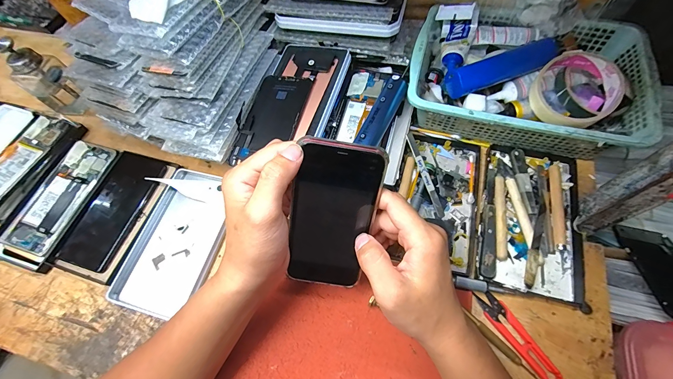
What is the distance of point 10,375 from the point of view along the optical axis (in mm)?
908

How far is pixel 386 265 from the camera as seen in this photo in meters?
0.232

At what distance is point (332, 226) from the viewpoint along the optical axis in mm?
271

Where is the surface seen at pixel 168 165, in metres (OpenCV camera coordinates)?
(-0.247, -0.036, 0.434)

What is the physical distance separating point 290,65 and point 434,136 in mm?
227

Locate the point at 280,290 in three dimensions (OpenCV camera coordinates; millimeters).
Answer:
(-65, 116, 339)

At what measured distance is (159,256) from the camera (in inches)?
14.69

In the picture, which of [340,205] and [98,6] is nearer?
[340,205]

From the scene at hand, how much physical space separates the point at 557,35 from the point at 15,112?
0.819m

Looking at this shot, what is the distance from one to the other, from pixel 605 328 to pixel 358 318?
251mm

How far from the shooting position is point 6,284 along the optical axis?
37.0cm

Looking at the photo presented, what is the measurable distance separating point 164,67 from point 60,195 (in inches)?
9.50

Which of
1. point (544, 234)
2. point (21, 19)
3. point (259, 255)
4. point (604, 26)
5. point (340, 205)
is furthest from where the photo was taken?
point (21, 19)

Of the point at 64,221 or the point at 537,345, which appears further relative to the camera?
the point at 64,221

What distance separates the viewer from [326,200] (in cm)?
26.0

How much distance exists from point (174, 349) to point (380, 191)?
21.7 centimetres

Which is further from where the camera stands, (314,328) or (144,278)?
(144,278)

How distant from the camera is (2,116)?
47.2 centimetres

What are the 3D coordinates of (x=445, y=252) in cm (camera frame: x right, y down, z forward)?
(8.8, 5.1, 23.9)

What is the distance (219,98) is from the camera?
0.349 m

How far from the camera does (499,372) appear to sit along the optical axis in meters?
0.236

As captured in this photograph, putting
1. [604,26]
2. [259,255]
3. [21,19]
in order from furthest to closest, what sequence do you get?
[21,19], [604,26], [259,255]

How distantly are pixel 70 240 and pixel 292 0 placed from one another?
42.6cm
